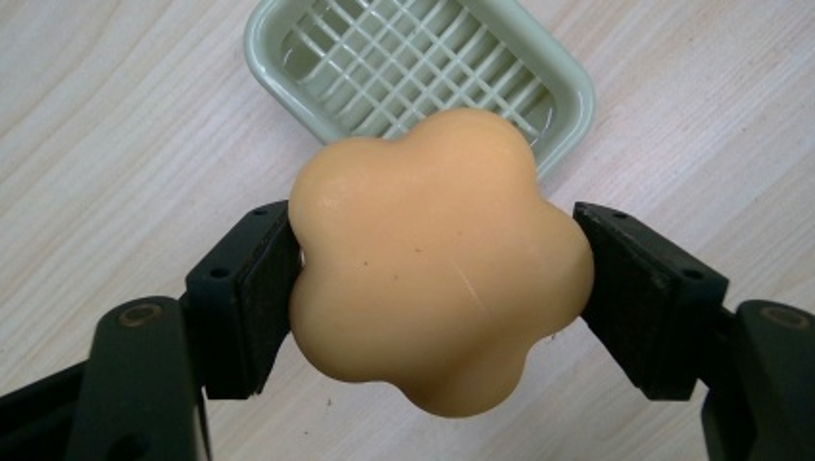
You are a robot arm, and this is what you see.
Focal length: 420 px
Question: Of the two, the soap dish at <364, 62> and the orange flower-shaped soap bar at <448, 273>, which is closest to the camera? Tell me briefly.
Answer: It's the orange flower-shaped soap bar.

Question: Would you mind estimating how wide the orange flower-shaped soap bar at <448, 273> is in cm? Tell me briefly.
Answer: It's about 6.2cm across.

